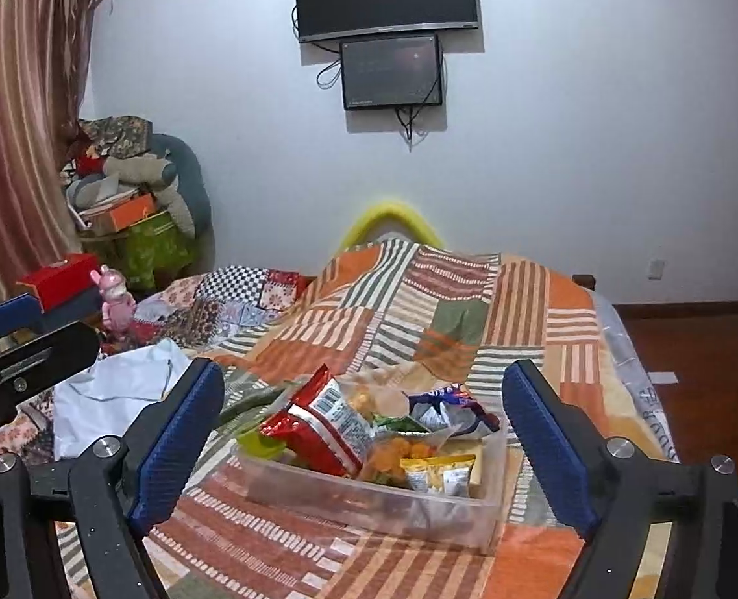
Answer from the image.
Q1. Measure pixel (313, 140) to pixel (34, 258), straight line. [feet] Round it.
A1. about 5 feet

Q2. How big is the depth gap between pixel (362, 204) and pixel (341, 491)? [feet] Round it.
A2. about 5 feet

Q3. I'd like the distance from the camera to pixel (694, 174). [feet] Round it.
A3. about 4 feet

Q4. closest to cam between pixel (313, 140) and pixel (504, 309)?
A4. pixel (504, 309)

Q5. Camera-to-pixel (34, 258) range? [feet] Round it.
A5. about 4 feet

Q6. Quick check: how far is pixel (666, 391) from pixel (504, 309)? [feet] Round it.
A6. about 3 feet

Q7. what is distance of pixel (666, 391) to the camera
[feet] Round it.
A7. about 4 feet

